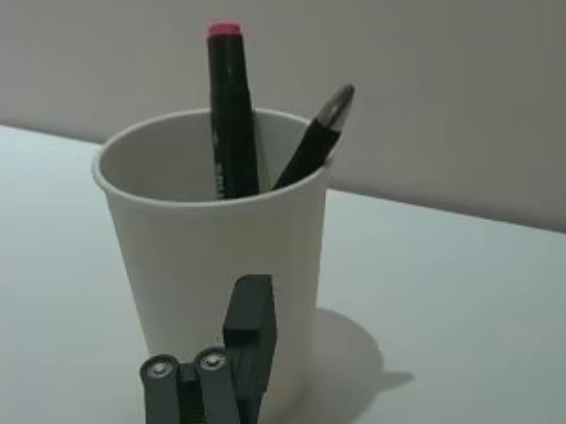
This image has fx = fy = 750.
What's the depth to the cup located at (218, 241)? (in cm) 25.5
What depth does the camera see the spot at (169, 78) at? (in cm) 53.1
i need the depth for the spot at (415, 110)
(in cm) 45.1
